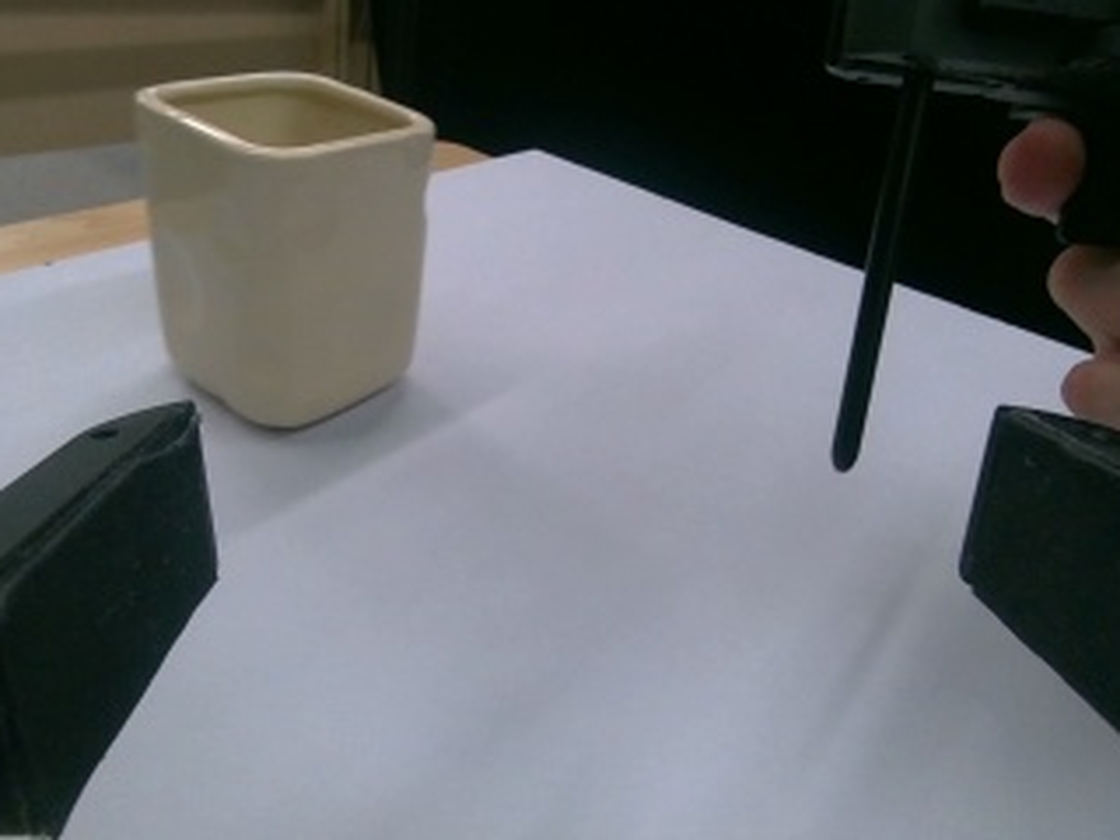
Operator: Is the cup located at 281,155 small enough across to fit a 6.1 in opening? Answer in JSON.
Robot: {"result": true}
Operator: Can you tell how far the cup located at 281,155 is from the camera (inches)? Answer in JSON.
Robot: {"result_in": 8.8}
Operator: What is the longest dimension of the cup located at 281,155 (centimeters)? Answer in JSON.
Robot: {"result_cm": 13.6}
